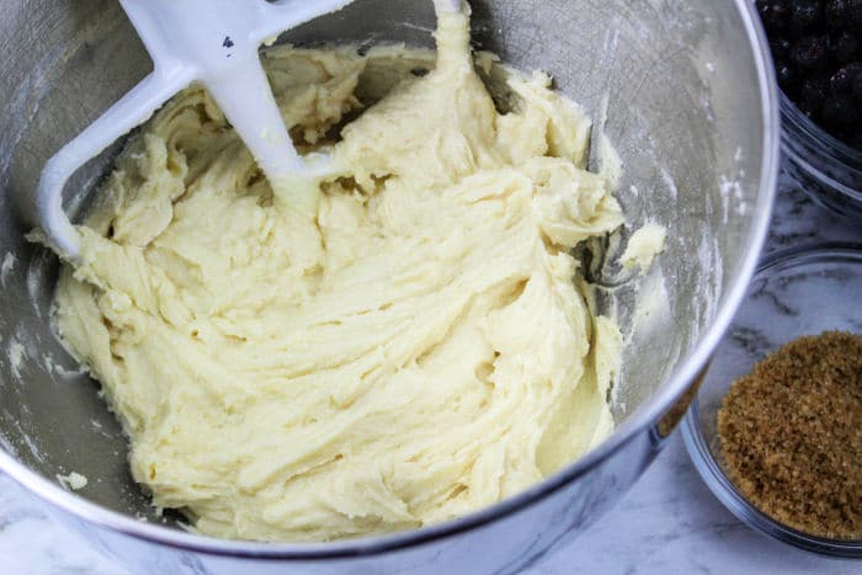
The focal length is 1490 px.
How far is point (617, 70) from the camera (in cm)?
48.2
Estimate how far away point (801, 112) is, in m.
0.50
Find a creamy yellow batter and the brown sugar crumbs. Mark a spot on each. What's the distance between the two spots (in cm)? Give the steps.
Creamy yellow batter: pixel (347, 299), depth ≈ 48.1 cm
Brown sugar crumbs: pixel (799, 435), depth ≈ 48.4 cm
Difference across the image ≈ 15.3 cm
Depth difference = 48.4 - 48.1 = 0.3 cm
Distance = √(difference across the image² + depth difference²) = √(15.3² + 0.3²) = 15.3 cm
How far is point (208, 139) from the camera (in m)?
0.52
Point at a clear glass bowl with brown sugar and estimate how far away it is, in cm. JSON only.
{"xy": [759, 335], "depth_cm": 52.5}
